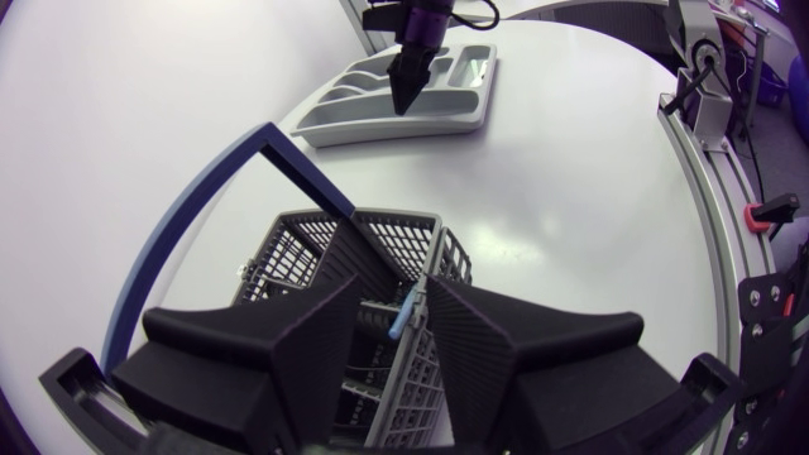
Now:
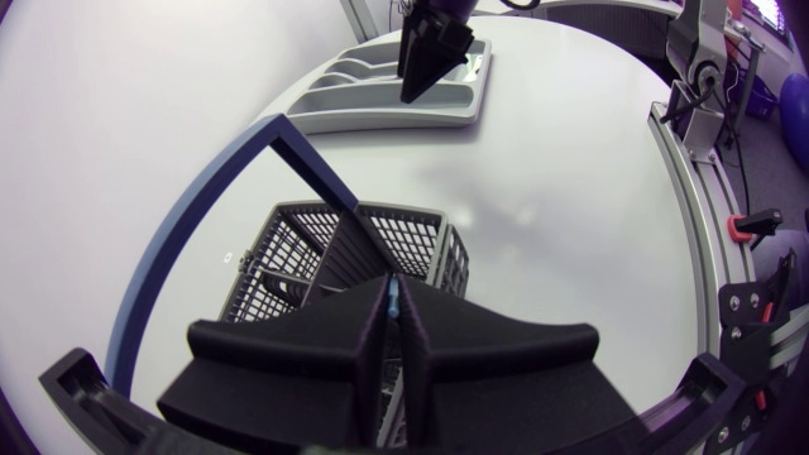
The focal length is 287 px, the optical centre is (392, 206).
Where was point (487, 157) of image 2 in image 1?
[495, 160]
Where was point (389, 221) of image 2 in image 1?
[387, 227]
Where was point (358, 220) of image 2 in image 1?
[356, 227]
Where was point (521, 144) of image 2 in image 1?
[529, 146]
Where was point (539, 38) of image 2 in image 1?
[544, 39]
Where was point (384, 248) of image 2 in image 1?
[386, 255]
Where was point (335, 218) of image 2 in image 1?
[335, 225]
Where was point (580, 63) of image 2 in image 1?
[587, 61]
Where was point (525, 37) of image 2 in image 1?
[530, 39]
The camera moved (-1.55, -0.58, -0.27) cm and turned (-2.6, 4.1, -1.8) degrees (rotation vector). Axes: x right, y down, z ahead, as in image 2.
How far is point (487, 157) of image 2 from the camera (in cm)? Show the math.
Match in image 1: (495, 160)
Lens distortion: small
Corrected for the turn = (495, 160) rotated by (2.6, -4.1, 1.8) degrees = (475, 151)
Parallax in x = 475 − 487 = -12 px
Pixels from centre = 475 − 392 = 83 px
Depth = (focal length × move right − pixels from centre × move ahead) / parallax = (287 × (-1.55) − 83 × (-0.27)) / (-12) = (-444.85 − (-22.41)) / (-12) = -422.44 / (-12) = 35.2 cm
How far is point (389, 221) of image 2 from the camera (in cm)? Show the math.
Match in image 1: (387, 227)
Lens distortion: small
Corrected for the turn = (387, 227) rotated by (2.6, -4.1, 1.8) degrees = (366, 214)
Parallax in x = 366 − 389 = -23 px
Pixels from centre = 366 − 392 = -26 px
Depth = (focal length × move right − pixels from centre × move ahead) / parallax = (287 × (-1.55) − (-26) × (-0.27)) / (-23) = (-444.85 − 7.02) / (-23) = -451.87 / (-23) = 19.6 cm
